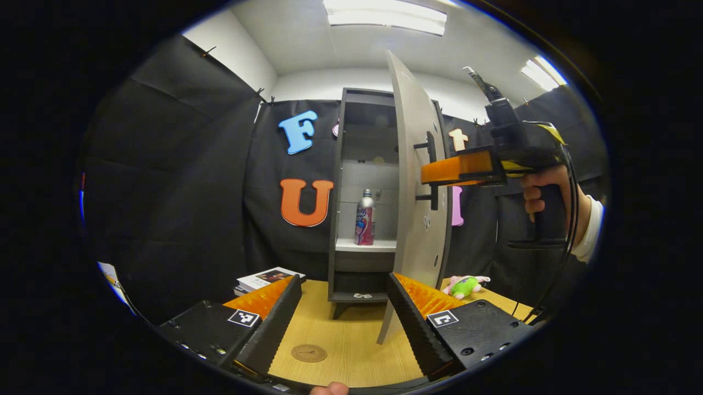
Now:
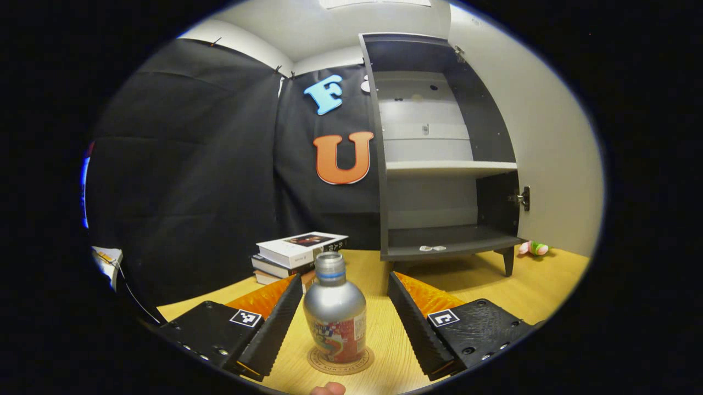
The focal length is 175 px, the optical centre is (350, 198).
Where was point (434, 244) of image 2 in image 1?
[365, 292]
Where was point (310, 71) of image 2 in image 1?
[289, 100]
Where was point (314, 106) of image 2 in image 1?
[286, 143]
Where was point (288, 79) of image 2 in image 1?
[266, 104]
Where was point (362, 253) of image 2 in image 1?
[317, 284]
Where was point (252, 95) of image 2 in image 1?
[231, 124]
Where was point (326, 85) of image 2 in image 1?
[301, 122]
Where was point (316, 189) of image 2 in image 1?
[279, 227]
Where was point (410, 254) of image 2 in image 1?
[347, 299]
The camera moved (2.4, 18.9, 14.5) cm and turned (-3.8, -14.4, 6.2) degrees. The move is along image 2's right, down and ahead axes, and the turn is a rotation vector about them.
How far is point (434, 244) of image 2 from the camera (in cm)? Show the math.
Same point in image 1: (365, 292)
Lens distortion: too large to triangulate
Depth by eye ≈ 35.7 cm
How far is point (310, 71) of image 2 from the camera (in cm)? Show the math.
Same point in image 1: (289, 100)
Lens distortion: too large to triangulate
Depth by eye ≈ 89.4 cm
